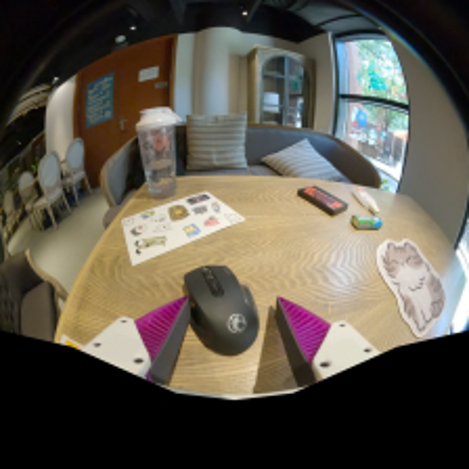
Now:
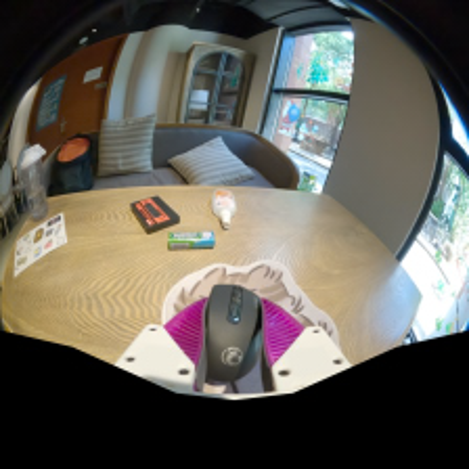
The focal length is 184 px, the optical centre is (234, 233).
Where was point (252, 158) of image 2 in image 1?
[337, 160]
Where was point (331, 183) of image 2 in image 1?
[405, 187]
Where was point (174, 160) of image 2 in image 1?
[269, 158]
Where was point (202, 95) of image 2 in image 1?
[273, 97]
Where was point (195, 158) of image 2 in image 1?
[291, 157]
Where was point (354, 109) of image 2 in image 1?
[417, 118]
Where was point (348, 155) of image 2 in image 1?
[416, 162]
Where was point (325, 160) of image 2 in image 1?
[395, 164]
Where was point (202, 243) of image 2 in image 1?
[375, 225]
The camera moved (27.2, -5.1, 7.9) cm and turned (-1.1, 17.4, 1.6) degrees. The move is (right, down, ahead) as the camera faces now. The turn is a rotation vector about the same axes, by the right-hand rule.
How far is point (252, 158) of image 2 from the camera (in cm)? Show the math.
Same point in image 1: (337, 160)
Lens distortion: too large to triangulate
Estimated depth ≈ 139.8 cm
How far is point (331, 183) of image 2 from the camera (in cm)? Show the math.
Same point in image 1: (405, 187)
Lens distortion: too large to triangulate
Estimated depth ≈ 103.5 cm
